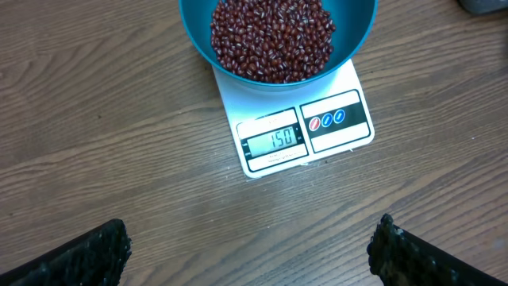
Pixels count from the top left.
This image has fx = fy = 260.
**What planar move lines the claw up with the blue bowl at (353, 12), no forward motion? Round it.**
right 9 cm / up 8 cm

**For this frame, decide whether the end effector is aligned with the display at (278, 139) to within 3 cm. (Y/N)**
N

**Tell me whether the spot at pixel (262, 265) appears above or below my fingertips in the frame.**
below

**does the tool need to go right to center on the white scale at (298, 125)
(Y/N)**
Y

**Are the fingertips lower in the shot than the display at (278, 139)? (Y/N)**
Y

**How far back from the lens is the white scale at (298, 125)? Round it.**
roughly 28 cm

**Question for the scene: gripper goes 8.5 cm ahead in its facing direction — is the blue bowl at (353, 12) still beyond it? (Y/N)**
Y

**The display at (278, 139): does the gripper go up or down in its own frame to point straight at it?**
down

